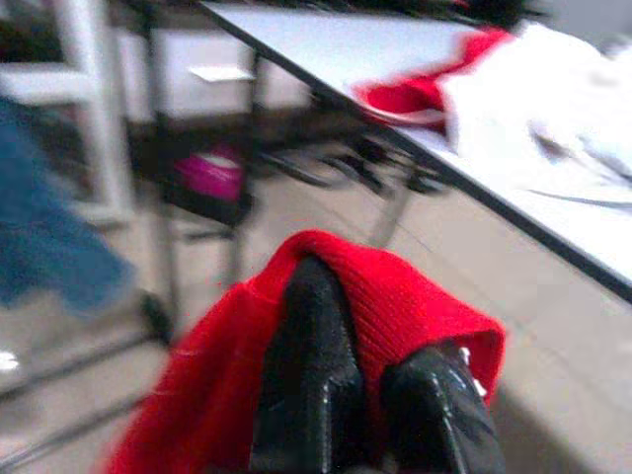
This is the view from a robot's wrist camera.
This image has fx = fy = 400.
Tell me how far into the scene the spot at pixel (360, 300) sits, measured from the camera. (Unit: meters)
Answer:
Roughly 0.066 meters.
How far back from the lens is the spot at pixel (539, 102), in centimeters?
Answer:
Its depth is about 38.1 centimeters.
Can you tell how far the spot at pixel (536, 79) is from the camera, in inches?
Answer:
Somewhere near 15.7 inches.
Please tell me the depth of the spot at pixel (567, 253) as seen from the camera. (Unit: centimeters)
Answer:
29.2 centimeters, roughly.
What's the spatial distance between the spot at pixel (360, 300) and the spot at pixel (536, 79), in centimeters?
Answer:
Best guess: 42.7 centimeters.
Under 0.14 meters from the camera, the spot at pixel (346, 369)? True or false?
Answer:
true
